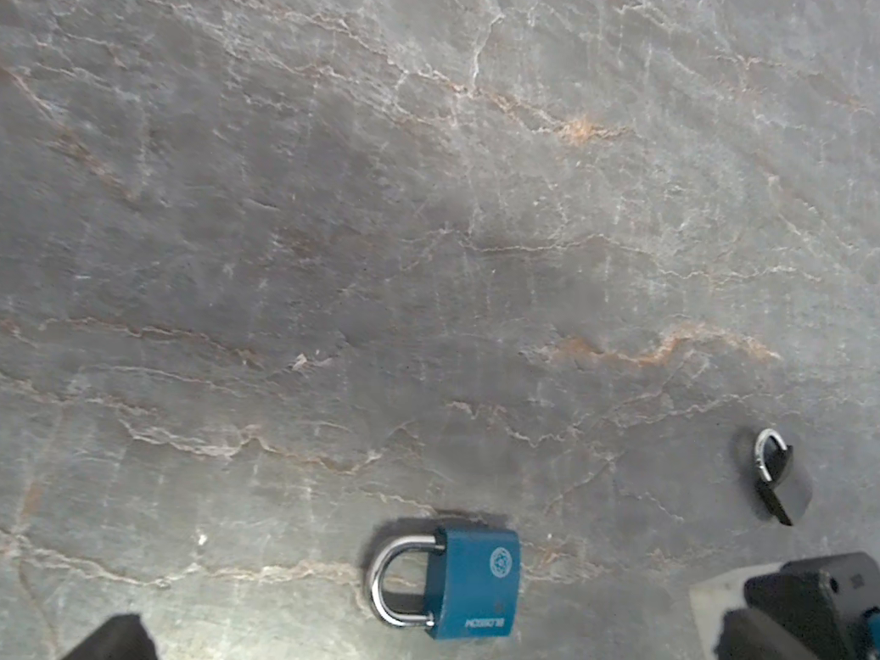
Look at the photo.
[request] Slicing the image top to bottom at a point between the blue padlock at (471, 595) and the grey padlock at (781, 478), would the blue padlock at (471, 595) be in the left or right half?
[reply] left
[request] Reading the picture upward from its lower edge, which comes last, the blue padlock at (471, 595) or the grey padlock at (781, 478)?
[reply] the grey padlock
[request] If the blue padlock at (471, 595) gets picked up only if it is not farther from the camera than the grey padlock at (781, 478), does the blue padlock at (471, 595) get picked up?
[reply] yes
[request] If the blue padlock at (471, 595) and the grey padlock at (781, 478) traded places, would the grey padlock at (781, 478) then be on the left or right of the blue padlock at (471, 595) in the photo?
[reply] left
[request] If the blue padlock at (471, 595) is ranked as more distant from the camera than the grey padlock at (781, 478), is that ranking correct or wrong?
[reply] wrong
